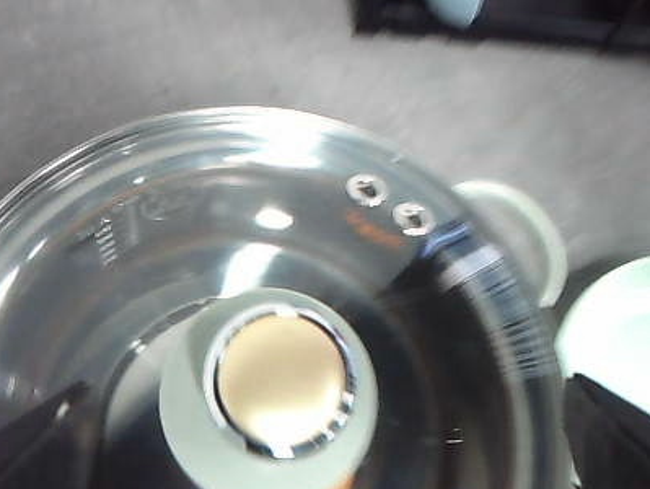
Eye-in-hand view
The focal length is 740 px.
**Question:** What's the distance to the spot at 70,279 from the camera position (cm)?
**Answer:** Depth: 31.1 centimeters.

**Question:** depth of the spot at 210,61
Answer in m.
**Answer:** Maybe 0.487 meters.

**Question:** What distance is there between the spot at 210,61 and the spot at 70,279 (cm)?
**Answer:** They're about 22.5 centimeters apart.

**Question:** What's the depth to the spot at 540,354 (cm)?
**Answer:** 30.5 centimeters, roughly.

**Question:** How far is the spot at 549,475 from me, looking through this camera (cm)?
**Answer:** 29.0 centimeters.

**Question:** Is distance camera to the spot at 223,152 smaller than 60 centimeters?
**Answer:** Yes.

